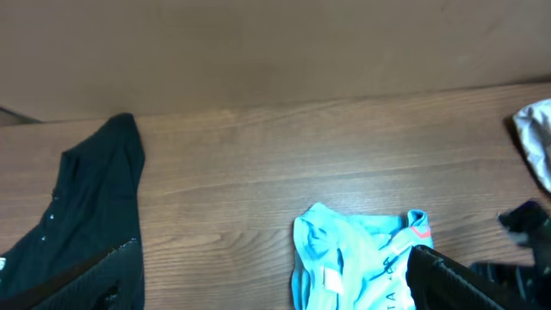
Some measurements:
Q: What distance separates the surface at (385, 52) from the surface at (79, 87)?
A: 0.510 m.
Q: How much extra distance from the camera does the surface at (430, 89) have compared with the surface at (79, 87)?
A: 0.100 m.
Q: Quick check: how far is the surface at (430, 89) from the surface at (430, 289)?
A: 0.586 m.
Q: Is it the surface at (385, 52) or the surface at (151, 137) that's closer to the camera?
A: The surface at (385, 52).
